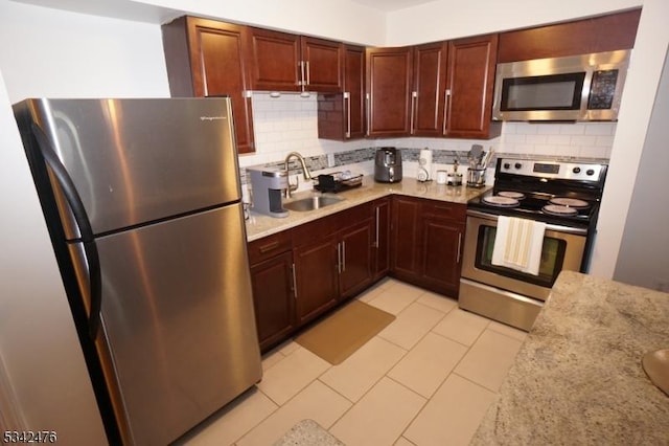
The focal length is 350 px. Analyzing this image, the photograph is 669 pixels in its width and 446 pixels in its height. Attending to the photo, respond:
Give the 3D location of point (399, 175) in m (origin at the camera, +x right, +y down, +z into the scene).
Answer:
(0.64, -0.47, 3.41)

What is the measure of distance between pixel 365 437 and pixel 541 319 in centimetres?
115

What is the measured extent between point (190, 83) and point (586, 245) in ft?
8.55

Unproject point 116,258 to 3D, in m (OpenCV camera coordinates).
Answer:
(-0.86, 0.14, 1.36)

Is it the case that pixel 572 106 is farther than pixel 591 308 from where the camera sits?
Yes

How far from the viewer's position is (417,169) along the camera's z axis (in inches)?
140

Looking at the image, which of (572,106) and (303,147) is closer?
(572,106)

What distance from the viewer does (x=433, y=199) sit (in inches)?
112

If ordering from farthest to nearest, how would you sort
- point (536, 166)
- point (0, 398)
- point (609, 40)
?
point (536, 166) > point (609, 40) > point (0, 398)

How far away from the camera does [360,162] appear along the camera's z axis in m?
3.59

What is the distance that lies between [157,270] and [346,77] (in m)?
2.13

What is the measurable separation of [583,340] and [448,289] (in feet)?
6.52

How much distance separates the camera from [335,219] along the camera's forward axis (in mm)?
2613

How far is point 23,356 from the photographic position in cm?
122

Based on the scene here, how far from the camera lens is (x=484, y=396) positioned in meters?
2.01

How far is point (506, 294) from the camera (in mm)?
2590

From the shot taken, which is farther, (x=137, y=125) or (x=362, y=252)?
(x=362, y=252)

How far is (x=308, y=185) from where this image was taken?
3.11 metres

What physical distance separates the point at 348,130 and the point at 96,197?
82.8 inches

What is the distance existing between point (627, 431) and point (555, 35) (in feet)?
8.22

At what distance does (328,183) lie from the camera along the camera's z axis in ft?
9.77

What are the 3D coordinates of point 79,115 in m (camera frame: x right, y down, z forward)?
(-0.88, -0.37, 1.20)

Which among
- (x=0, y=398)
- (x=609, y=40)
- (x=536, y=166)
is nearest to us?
(x=0, y=398)
